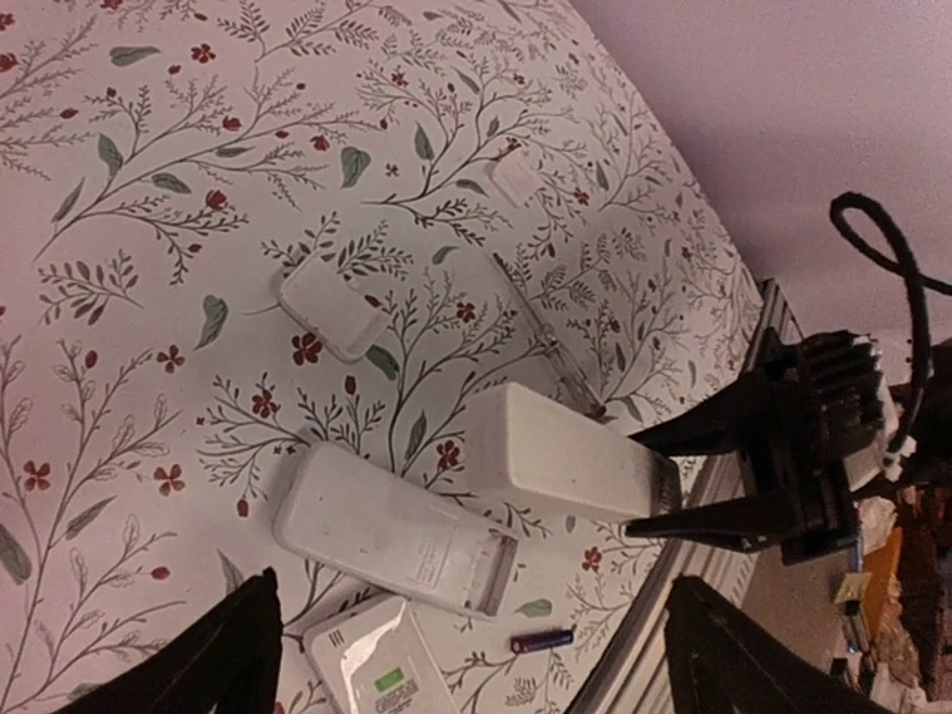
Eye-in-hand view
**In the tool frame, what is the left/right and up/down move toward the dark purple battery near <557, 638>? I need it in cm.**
It's 5.1 centimeters to the right and 18.9 centimeters down in the gripper's frame.

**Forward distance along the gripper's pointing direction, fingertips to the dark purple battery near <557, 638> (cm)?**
Approx. 11.0 centimeters.

